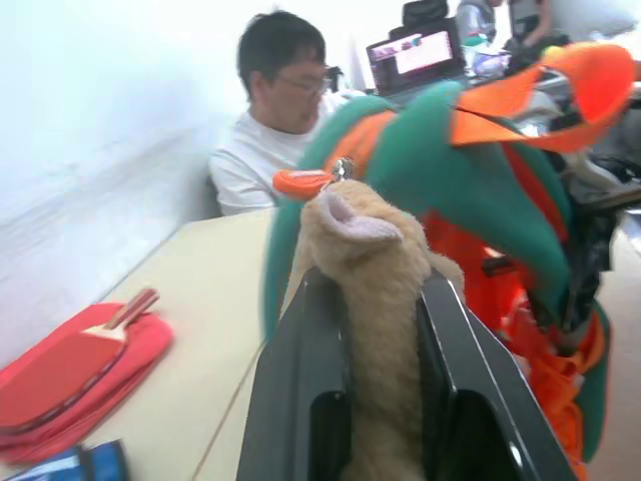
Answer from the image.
* **distance camera to the point at column 128, row 389:** 0.456 m
* **nearer item, the point at column 388, row 318 vs the point at column 193, row 207:** The point at column 388, row 318
* **the point at column 281, row 153 distance to camera:** 0.988 m
* **the point at column 88, row 407 or the point at column 109, row 315 nearer camera:** The point at column 88, row 407
* **camera-to-point at column 386, row 301 distance:** 0.070 m
* **distance between the point at column 109, row 315 and the point at column 386, row 301:** 0.604 m
* **real distance the point at column 193, row 207 to the point at column 281, row 153:** 0.253 m
